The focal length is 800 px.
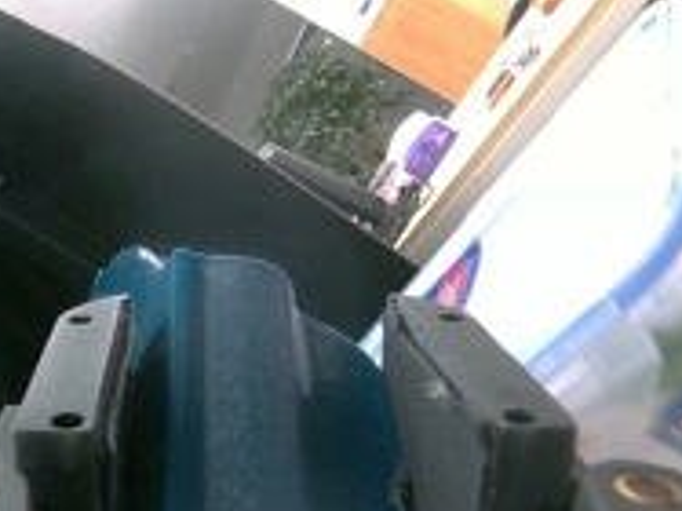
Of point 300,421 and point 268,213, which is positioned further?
point 268,213

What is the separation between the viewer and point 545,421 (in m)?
0.080

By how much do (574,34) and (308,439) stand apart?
53.41 inches

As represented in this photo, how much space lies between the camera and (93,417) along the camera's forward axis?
0.074 meters

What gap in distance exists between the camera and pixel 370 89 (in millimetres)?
3764

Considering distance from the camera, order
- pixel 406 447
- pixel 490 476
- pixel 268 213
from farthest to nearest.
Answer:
1. pixel 268 213
2. pixel 406 447
3. pixel 490 476

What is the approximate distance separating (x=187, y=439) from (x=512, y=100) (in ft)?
4.708

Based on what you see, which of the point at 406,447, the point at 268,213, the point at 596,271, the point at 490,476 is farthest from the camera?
the point at 268,213

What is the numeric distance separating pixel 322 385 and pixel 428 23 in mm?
3555

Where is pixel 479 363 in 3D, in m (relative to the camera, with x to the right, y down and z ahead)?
(0.015, 0.012, 0.093)

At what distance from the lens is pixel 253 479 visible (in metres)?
0.087

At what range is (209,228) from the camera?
4.740 feet

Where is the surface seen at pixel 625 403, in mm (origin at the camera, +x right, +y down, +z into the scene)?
(58, 31, 178)

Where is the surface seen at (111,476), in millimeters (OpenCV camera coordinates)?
(-23, 23, 77)

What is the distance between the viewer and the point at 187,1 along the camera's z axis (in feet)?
13.288

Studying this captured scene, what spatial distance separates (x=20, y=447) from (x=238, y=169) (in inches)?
52.25

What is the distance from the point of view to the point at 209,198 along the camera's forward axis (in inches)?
55.80

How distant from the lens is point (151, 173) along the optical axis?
1.424 meters

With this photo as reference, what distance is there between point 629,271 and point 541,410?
0.295ft

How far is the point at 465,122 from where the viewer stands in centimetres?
181.5

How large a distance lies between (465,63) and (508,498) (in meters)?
3.571

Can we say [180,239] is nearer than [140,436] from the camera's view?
No

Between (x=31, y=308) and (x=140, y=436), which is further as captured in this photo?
(x=31, y=308)
